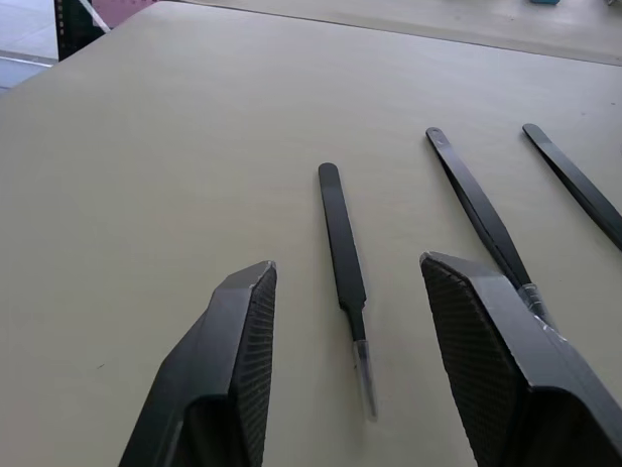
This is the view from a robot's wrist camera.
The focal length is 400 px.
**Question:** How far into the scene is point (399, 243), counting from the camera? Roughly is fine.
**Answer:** 6 in

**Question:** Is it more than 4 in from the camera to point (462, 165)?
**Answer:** Yes

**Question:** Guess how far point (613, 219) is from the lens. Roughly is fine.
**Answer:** 6 in

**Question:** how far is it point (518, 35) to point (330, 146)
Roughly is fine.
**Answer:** 8 in

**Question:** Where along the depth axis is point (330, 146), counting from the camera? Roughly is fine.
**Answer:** 7 in

